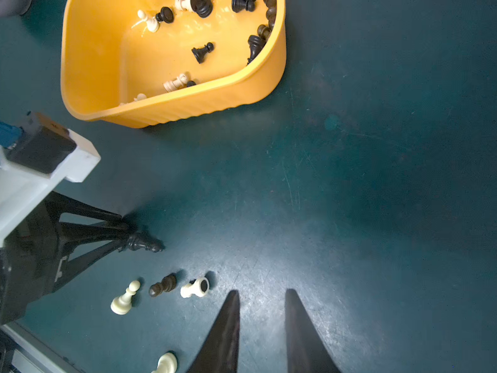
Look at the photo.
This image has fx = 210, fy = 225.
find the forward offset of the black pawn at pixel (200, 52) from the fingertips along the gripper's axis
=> About 0.215 metres.
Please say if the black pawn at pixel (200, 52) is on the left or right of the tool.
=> Looks like left.
